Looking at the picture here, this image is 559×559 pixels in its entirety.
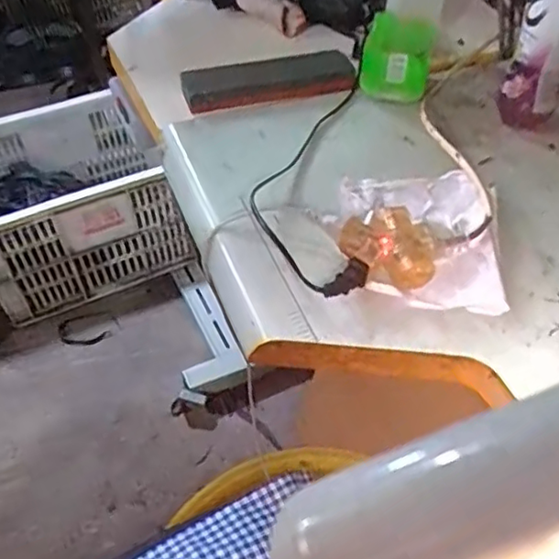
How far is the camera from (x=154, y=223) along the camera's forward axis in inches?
57.00

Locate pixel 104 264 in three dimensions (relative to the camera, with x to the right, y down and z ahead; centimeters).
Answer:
(-42.1, -3.7, 146.9)

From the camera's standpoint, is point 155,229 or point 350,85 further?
point 155,229

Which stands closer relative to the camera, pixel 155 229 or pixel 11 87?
pixel 155 229

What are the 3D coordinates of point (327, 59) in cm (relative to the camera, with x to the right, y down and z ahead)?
(5.8, -26.5, 72.2)

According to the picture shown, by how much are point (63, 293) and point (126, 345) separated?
8.85 inches

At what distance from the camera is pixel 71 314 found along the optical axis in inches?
59.88

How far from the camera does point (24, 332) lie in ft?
4.929

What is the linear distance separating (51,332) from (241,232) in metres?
1.122

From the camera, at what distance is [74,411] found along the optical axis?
1.314 meters

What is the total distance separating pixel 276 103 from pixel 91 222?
2.612 feet

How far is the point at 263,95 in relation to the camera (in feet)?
2.263

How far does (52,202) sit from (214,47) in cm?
57.8

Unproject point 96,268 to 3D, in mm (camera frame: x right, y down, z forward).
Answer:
(-440, -26, 1466)

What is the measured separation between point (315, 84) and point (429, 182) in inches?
8.20

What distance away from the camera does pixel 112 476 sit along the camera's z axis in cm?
121.4

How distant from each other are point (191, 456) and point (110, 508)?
17.8cm

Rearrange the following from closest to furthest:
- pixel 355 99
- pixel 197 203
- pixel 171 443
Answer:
1. pixel 197 203
2. pixel 355 99
3. pixel 171 443

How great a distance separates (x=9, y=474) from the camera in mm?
1236

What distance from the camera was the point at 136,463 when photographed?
48.43 inches

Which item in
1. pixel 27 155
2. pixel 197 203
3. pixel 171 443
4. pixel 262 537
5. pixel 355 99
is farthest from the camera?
pixel 27 155

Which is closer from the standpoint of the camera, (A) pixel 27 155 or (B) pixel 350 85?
(B) pixel 350 85

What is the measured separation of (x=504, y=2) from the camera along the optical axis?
805 millimetres
